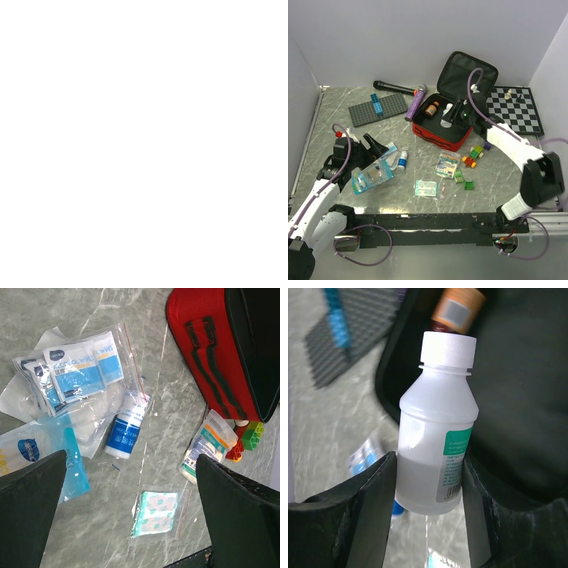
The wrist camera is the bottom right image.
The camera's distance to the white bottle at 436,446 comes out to 12.1 cm.
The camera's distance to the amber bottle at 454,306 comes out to 26.2 cm.
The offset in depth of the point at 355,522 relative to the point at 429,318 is -21.2 cm.
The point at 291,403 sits 66.6 cm from the camera.
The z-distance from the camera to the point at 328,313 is 47.8 cm.
